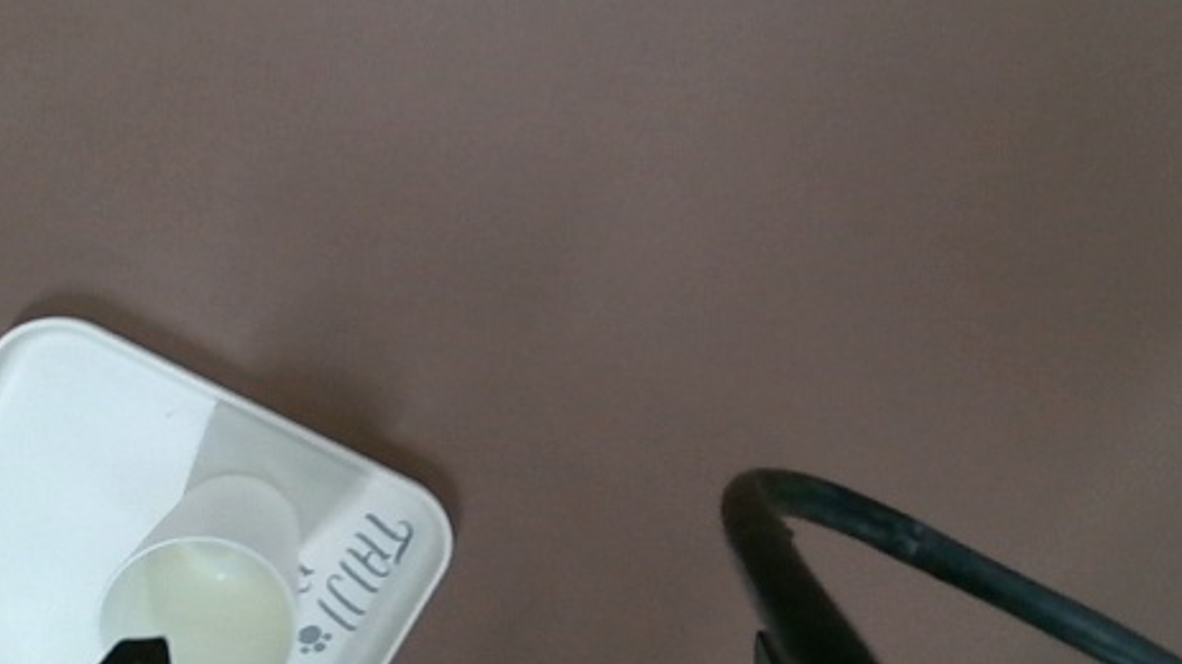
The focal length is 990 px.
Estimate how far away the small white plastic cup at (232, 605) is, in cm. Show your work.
Physical size ≈ 7.0 cm
Edge pixels: (152, 534), (287, 654)
Apparent size = √((287 − 152)² + (654 − 534)²) = 181 px
Distance = focal length × physical size / apparent size = 990 × 7.0 / 181 = 38.3 cm
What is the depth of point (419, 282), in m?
0.436
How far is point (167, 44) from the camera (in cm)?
40.3
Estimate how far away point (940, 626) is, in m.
0.502
